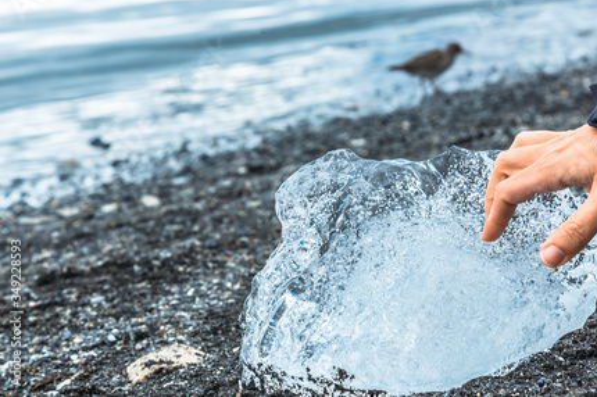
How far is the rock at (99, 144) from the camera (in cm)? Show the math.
Opposite edges: (90, 139), (110, 146)
Actual span ≈ 20.4 cm
Span in the image = √((110 − 90)² + (146 − 139)²) = 21 px
Focal length ≈ 660 px
Distance = focal length × actual span ÷ span in the image = 660 × 20.4 ÷ 21 = 641.1 cm
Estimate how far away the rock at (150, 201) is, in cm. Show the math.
Opposite edges: (140, 200), (161, 201)
Actual span ≈ 14.7 cm
Span in the image = √((161 − 140)² + (201 − 200)²) = 21 px
Distance = focal length × actual span ÷ span in the image = 660 × 14.7 ÷ 21 = 462.0 cm
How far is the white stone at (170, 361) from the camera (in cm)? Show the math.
Opposite edges: (127, 377), (203, 352)
Actual span ≈ 30.2 cm
Span in the image = √((203 − 127)² + (377 − 352)²) = 80 px
Distance = focal length × actual span ÷ span in the image = 660 × 30.2 ÷ 80 = 249.2 cm
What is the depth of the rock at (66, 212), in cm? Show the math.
Opposite edges: (56, 212), (79, 211)
Actual span ≈ 16.6 cm
Span in the image = √((79 − 56)² + (212 − 211)²) = 23 px
Distance = focal length × actual span ÷ span in the image = 660 × 16.6 ÷ 23 = 476.3 cm
